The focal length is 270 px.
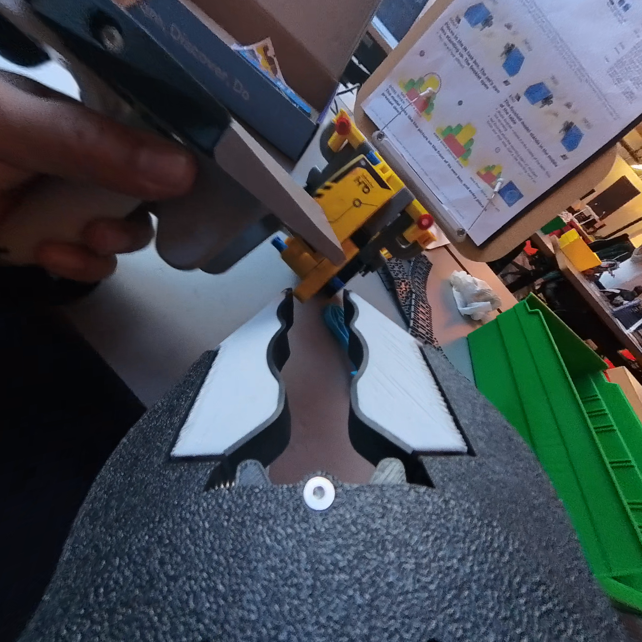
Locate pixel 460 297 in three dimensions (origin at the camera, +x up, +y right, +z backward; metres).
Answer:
(0.041, 0.242, -0.466)

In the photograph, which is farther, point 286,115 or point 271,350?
point 286,115

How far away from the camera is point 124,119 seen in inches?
3.99

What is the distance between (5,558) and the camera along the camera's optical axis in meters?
0.10

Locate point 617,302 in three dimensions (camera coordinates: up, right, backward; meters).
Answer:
(0.121, 1.895, -1.724)

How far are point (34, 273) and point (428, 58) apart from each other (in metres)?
0.52

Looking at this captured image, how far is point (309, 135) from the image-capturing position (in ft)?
1.12

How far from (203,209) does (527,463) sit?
13.3cm

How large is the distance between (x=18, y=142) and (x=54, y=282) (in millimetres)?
86

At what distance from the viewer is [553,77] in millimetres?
368

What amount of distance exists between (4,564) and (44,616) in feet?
0.35

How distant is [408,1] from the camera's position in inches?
77.11

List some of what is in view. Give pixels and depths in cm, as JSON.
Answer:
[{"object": "instruction sheet", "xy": [504, 104], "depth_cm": 38.2}, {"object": "yellow model", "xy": [351, 208], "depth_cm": 12.6}]

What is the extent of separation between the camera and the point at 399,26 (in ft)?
6.52

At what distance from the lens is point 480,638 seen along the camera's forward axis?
0.120 feet

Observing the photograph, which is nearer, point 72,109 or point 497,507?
point 497,507

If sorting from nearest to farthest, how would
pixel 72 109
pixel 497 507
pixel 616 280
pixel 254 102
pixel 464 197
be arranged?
pixel 497 507 < pixel 72 109 < pixel 254 102 < pixel 464 197 < pixel 616 280

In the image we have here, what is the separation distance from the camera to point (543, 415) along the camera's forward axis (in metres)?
0.28
